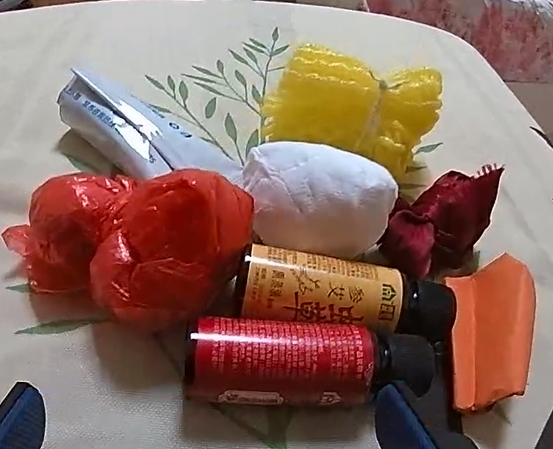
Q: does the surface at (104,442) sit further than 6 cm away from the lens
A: yes
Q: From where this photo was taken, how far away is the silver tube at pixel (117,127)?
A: 18.0 cm.
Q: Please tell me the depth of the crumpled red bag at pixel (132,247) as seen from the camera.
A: The crumpled red bag at pixel (132,247) sits about 12.3 cm away.
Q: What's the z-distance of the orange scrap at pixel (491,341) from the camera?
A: That's 14.1 cm.
